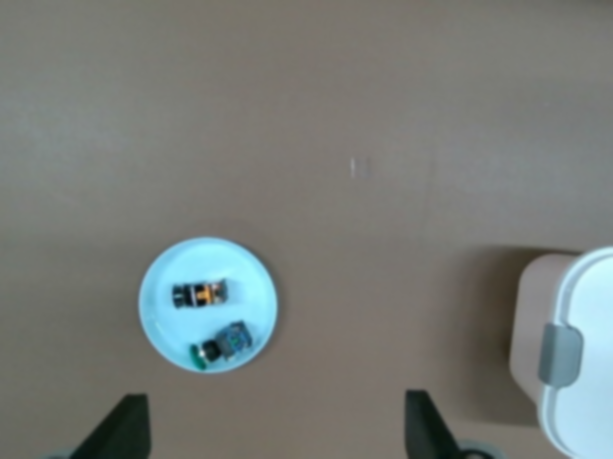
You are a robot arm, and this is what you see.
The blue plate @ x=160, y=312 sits 602 millimeters from the camera.
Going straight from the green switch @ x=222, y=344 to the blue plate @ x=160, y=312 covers 99 millimeters.
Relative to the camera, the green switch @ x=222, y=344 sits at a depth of 585 millimeters.
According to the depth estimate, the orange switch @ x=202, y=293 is 567 millimeters from the camera.
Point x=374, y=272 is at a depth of 605 millimeters.
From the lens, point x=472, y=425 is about 621 millimeters away.
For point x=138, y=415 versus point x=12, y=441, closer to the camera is point x=138, y=415.
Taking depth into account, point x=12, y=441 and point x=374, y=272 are 574 millimeters apart.
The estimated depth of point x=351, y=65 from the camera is 584 millimeters.
